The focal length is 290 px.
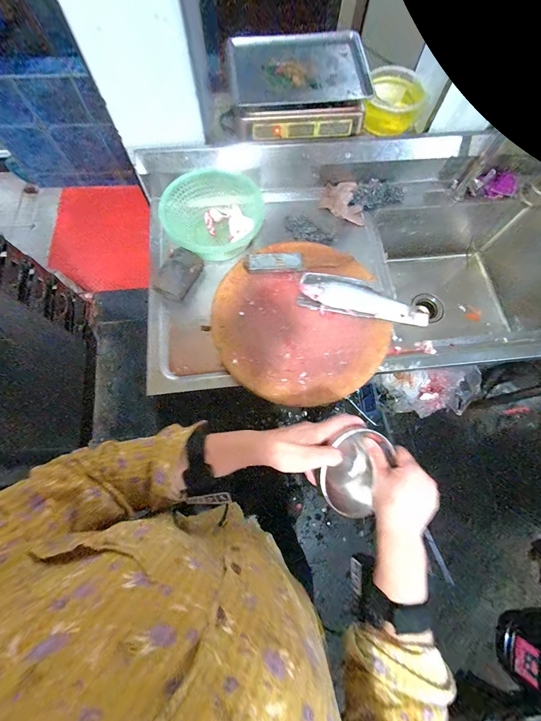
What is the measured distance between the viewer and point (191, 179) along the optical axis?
734 millimetres

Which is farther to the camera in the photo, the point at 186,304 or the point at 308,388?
the point at 186,304

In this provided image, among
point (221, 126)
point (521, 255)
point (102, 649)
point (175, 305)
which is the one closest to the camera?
point (102, 649)

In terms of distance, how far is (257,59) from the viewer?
2.269ft

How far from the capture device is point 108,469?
0.323 metres

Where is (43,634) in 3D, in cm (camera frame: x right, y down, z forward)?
(-12.8, 15.4, 16.1)

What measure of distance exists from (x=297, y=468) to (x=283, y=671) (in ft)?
0.613

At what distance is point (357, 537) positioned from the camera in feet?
1.361

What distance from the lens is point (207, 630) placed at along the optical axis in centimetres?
19.1

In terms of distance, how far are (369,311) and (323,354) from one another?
0.478ft

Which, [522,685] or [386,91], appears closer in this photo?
[386,91]

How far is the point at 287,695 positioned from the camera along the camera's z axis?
17.3 cm

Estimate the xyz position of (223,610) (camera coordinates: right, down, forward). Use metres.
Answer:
(-0.034, 0.181, 0.207)

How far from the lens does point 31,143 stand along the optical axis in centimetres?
165.6

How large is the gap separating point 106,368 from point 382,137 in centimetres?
148.4

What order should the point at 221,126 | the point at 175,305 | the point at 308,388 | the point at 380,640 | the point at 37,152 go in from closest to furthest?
1. the point at 380,640
2. the point at 308,388
3. the point at 175,305
4. the point at 221,126
5. the point at 37,152

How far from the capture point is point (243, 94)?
668 mm

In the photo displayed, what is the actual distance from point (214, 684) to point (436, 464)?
156.0 cm

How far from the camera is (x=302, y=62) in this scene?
28.39 inches

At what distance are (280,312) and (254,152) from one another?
17.12 inches

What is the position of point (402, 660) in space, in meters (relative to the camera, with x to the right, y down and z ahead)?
(0.134, 0.305, 0.291)

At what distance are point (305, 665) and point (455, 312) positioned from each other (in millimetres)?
1117

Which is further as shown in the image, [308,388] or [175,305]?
[175,305]
